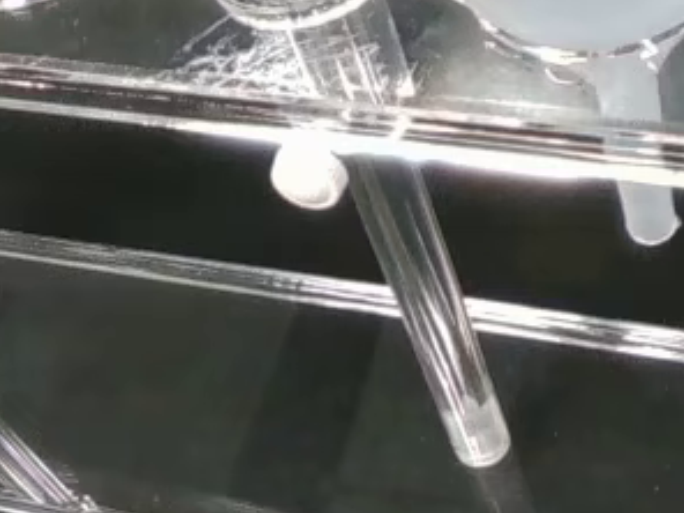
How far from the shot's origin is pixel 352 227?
18.32 inches

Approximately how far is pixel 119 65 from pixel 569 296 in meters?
0.21

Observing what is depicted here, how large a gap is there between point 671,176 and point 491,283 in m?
0.22

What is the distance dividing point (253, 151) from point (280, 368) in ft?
0.32

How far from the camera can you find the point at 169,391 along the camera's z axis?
440 mm

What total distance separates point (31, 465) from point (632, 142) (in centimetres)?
27.6

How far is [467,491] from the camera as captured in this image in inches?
15.35

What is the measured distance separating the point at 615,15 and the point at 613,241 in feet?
0.76

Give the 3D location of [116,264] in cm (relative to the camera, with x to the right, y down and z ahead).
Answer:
(-7.5, 0.3, 47.9)

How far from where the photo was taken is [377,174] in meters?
0.29

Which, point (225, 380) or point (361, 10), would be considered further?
point (225, 380)

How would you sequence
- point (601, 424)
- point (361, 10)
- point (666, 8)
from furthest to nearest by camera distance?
point (601, 424) > point (361, 10) > point (666, 8)

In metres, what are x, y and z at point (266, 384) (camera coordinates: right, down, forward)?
(-0.023, 0.039, 0.432)

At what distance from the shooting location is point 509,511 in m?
0.38

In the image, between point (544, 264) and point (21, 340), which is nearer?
point (544, 264)

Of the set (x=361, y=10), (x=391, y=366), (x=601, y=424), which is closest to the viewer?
(x=361, y=10)

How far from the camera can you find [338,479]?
40.4cm

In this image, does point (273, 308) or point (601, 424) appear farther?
point (273, 308)

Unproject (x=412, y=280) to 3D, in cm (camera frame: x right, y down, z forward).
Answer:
(1.6, 0.6, 32.8)

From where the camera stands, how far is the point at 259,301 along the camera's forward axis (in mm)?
452

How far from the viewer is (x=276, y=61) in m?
0.24

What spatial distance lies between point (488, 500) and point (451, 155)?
182 mm

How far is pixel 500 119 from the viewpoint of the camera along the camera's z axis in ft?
0.73
